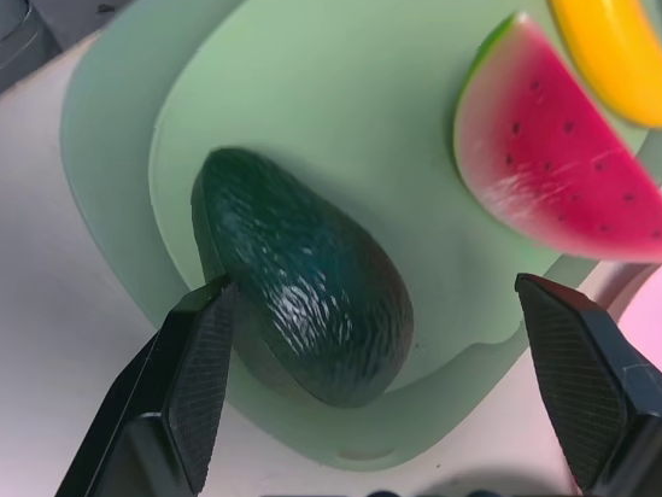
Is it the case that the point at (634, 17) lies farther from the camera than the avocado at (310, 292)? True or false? True.
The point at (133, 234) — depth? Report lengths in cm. 16.3cm.
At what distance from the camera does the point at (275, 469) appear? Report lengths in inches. 7.0in.
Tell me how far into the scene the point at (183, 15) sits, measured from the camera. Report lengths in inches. 6.5in.
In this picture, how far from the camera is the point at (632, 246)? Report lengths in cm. 18.8cm.
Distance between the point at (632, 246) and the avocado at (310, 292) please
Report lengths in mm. 141mm.
